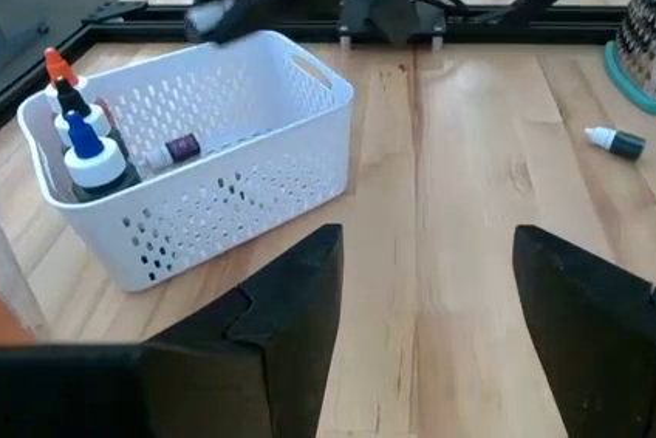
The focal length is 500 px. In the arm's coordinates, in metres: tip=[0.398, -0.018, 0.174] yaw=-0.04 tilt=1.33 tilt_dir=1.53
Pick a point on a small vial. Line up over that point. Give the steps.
Small vial: at (624, 144)
Where the gripper would land: below the image
Offset right in the image: about 0.186 m
Offset up in the image: about 0.272 m
Image right, in the arm's axes = (cos(yaw), sin(yaw)) = (cos(-0.04), sin(-0.04)) = (0.999, -0.040)
Image up, in the arm's axes = (-sin(yaw), cos(yaw)) = (0.040, 0.999)
Move = offset right * image right + offset up * image up = 0.186 * (0.999, -0.040) + 0.272 * (0.040, 0.999) = (0.197, 0.264) m
Goal = tip + move = (0.398, -0.018) + (0.197, 0.264) = (0.595, 0.246) m
Distance to move = sqrt(0.197^2 + 0.264^2) = 0.329 m
Lined up already (within 0.02 m)? 0.329 >= 0.02, so no
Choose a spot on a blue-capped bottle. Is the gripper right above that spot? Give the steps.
Blue-capped bottle: at (101, 172)
Where the gripper would land: below the image
Offset right in the image: about -0.163 m
Offset up in the image: about 0.139 m
Image right, in the arm's axes = (cos(yaw), sin(yaw)) = (cos(-0.04), sin(-0.04)) = (0.999, -0.040)
Image up, in the arm's axes = (-sin(yaw), cos(yaw)) = (0.040, 0.999)
Move = offset right * image right + offset up * image up = -0.163 * (0.999, -0.040) + 0.139 * (0.040, 0.999) = (-0.157, 0.145) m
Goal = tip + move = (0.398, -0.018) + (-0.157, 0.145) = (0.241, 0.127) m
Distance to move = sqrt((-0.157)^2 + 0.145^2) = 0.214 m
Lined up (within 0.02 m)? 0.214 >= 0.02, so no
